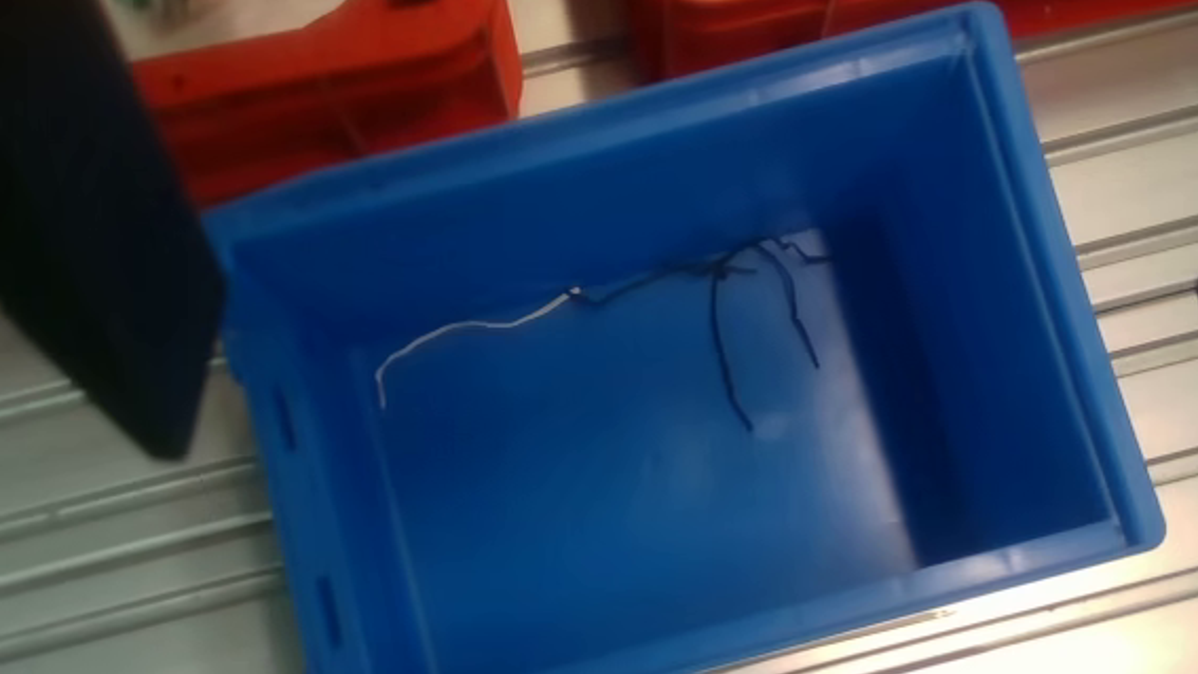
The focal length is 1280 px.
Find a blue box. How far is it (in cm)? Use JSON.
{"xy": [677, 383], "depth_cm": 44.9}
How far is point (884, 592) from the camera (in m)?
0.324
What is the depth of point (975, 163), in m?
0.356
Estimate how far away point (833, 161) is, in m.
0.397
